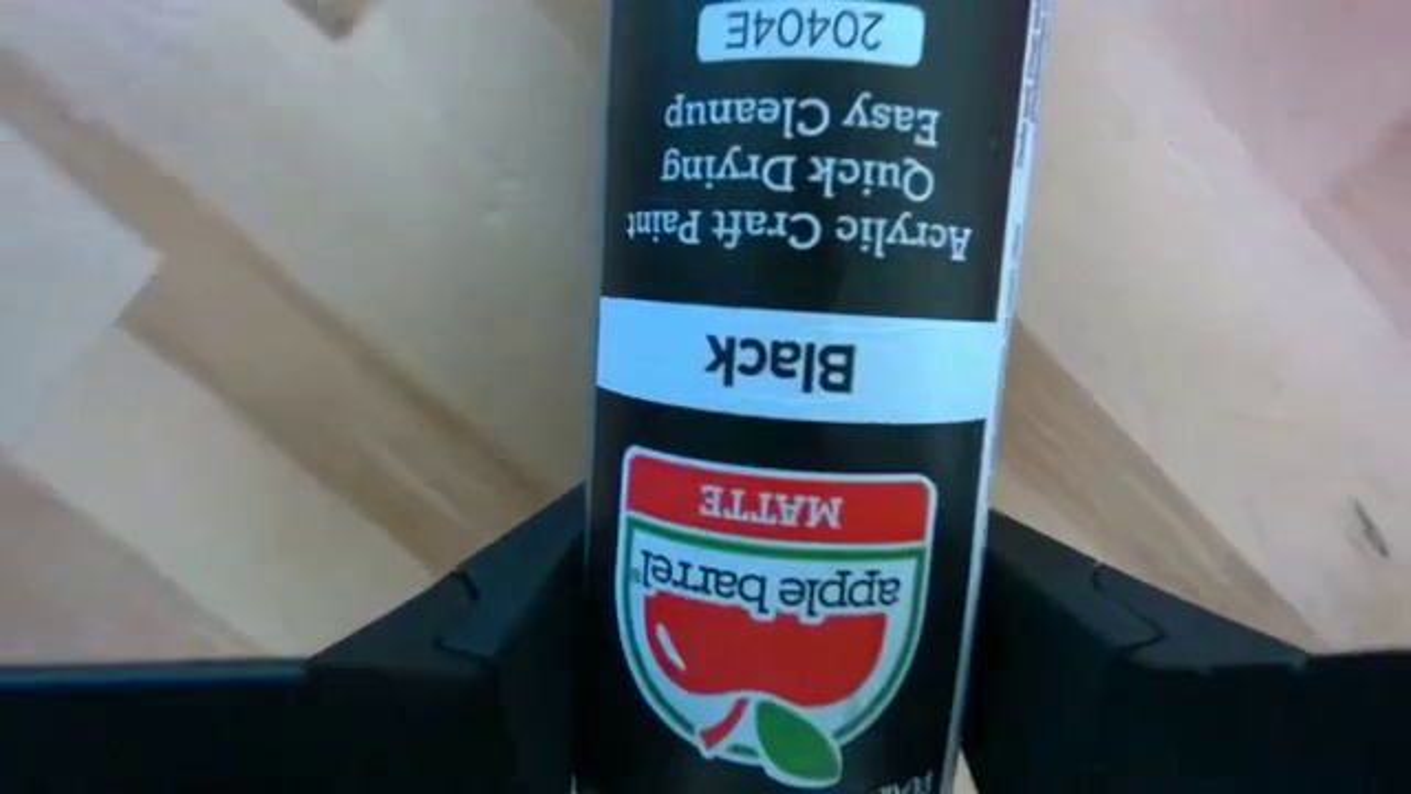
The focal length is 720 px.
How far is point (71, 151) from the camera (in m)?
0.110
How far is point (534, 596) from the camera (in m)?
0.069
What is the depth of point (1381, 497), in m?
0.123
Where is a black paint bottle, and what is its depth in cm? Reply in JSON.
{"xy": [821, 120], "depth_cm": 6.1}
